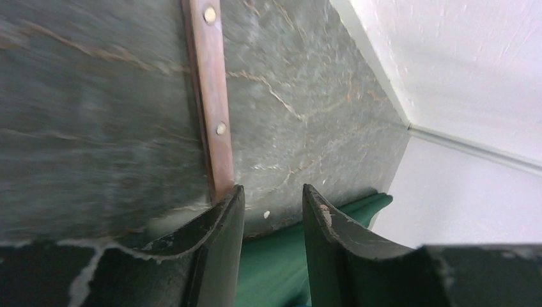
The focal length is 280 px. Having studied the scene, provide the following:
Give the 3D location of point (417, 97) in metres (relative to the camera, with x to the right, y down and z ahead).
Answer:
(0.233, -0.094, 0.453)

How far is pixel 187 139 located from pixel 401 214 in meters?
0.776

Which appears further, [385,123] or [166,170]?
[385,123]

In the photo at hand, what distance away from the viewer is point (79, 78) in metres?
0.079

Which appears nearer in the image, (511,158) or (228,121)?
(228,121)

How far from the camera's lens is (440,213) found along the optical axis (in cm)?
72.4

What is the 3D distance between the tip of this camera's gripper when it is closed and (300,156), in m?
0.075

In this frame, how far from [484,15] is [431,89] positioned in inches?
8.44

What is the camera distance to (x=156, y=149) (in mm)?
109

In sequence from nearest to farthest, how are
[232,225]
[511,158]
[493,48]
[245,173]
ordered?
[232,225], [245,173], [493,48], [511,158]

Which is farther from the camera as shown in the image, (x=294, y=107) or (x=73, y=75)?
(x=294, y=107)

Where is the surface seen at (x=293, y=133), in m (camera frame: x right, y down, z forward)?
(0.012, -0.014, 0.195)

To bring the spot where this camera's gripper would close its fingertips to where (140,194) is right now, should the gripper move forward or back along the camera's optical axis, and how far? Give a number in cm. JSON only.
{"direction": "back", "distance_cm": 3.9}

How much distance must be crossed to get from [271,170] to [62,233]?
121 mm

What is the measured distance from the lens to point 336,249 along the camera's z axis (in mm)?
67

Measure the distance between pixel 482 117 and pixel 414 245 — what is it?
0.439 m

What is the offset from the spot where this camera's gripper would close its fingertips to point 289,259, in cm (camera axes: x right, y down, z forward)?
(1.3, 6.0, 5.6)

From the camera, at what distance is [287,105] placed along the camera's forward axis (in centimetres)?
17.6

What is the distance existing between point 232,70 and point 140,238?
85 millimetres

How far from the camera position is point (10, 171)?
0.074m

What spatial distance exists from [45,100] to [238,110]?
0.261 ft

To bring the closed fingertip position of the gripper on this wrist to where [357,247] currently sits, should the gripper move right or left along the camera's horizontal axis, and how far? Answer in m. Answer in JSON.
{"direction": "right", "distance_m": 0.022}

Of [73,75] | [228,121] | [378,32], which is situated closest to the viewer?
[73,75]

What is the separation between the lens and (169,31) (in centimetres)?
9.6

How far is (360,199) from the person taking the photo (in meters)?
0.466

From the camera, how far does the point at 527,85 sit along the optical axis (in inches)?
10.62

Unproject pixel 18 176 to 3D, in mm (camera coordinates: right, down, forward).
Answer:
(-71, 6, 76)
